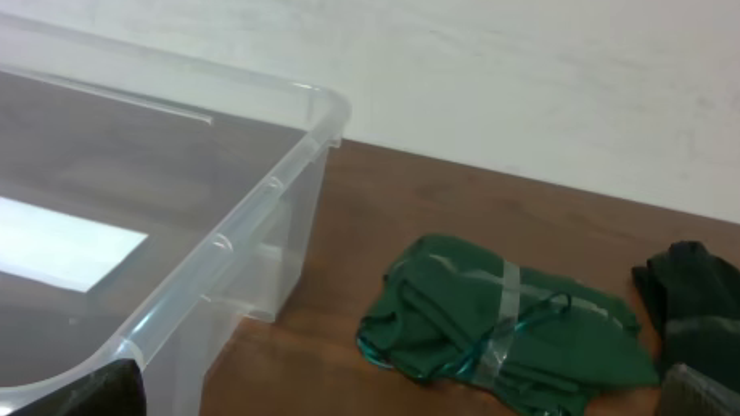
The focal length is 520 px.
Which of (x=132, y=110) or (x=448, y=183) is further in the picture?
(x=448, y=183)

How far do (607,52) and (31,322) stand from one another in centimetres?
54.8

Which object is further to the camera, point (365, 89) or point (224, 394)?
point (365, 89)

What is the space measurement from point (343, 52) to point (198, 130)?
0.256 meters

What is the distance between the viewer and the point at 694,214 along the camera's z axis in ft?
1.973

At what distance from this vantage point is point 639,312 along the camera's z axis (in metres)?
0.417

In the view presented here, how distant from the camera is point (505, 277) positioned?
35.8cm

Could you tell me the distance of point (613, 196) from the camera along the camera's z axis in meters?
0.607

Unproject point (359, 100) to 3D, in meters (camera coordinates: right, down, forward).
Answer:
(-0.011, -0.124, 0.603)

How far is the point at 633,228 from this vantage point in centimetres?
54.6

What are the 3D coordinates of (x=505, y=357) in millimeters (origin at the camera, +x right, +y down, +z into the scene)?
(80, 88, 302)

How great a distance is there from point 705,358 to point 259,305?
11.80 inches

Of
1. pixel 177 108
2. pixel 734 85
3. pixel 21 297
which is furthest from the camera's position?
pixel 734 85

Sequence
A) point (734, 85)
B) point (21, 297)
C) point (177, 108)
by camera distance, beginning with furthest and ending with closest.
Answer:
point (734, 85) → point (177, 108) → point (21, 297)

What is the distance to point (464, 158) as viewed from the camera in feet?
2.019

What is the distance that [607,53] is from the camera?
535mm

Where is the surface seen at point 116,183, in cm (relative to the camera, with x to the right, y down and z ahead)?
(-19.3, -1.8, 40.9)

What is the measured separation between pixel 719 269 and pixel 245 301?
0.374m

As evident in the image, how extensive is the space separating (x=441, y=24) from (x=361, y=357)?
371mm

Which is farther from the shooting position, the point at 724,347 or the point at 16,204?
the point at 16,204

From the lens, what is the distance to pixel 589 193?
1.990 feet

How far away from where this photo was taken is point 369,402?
30.5cm

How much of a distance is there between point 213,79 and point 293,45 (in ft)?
0.821
